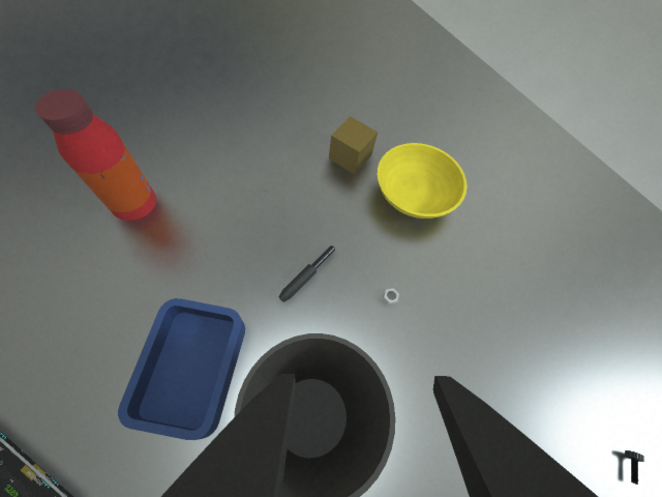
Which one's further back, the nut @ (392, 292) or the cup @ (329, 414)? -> the nut
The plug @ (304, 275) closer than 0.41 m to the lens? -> yes
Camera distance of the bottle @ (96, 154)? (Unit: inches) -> about 10.4 in
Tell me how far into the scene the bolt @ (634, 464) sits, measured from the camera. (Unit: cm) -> about 27.2 cm
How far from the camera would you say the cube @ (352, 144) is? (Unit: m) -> about 0.357 m
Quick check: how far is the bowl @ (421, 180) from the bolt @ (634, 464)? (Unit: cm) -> about 29.9 cm
